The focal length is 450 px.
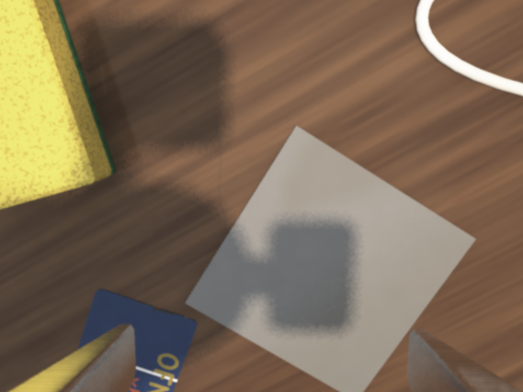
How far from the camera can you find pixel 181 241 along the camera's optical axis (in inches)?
8.81

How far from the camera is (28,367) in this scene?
0.236m

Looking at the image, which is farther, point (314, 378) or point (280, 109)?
point (314, 378)

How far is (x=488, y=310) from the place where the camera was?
0.757 feet

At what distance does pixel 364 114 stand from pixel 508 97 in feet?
0.217

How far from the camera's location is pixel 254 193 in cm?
21.7

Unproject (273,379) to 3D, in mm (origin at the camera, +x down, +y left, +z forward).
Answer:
(97, -6, 238)

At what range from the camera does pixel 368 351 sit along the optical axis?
0.232 m

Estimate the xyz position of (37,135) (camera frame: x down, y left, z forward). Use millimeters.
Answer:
(-25, 91, 183)

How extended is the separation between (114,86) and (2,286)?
117 mm

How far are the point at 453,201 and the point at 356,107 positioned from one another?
0.215 ft

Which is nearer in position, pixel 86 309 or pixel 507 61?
pixel 507 61

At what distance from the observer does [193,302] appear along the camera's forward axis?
0.746 ft

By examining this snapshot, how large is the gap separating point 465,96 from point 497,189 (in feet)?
0.157

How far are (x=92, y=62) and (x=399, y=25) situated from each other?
141 millimetres

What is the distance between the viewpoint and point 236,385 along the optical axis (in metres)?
0.238

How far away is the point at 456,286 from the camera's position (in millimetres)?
228

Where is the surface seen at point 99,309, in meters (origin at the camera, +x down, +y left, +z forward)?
(0.058, 0.082, 0.229)

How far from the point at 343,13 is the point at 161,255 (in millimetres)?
143

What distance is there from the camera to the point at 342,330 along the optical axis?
0.756 ft
